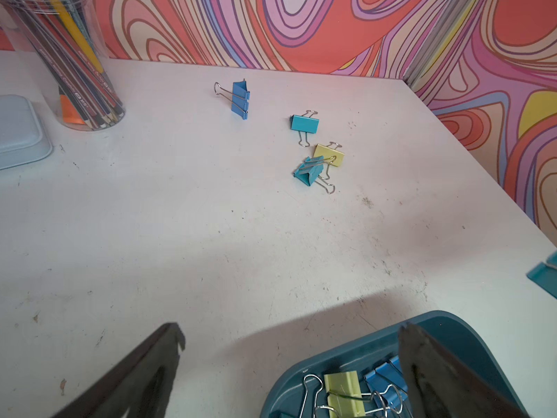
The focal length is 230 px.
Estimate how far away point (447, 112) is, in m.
0.687
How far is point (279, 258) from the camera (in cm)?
30.0
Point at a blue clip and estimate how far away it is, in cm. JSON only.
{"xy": [556, 275], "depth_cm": 17.1}
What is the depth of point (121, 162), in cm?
31.4
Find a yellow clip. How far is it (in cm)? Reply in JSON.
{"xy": [326, 151], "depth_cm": 40.8}
